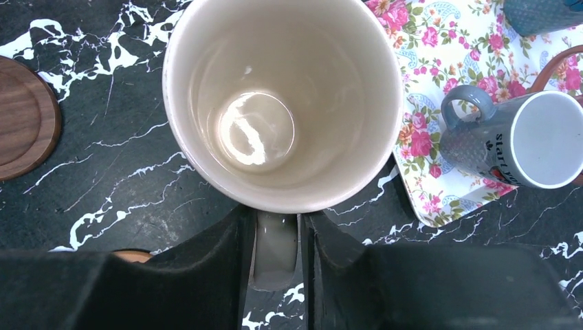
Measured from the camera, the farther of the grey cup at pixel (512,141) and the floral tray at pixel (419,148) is the floral tray.
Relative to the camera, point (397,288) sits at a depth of 1.4 in.
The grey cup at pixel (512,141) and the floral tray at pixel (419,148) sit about 3.5 in from each other.
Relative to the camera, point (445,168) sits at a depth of 11.4 in.
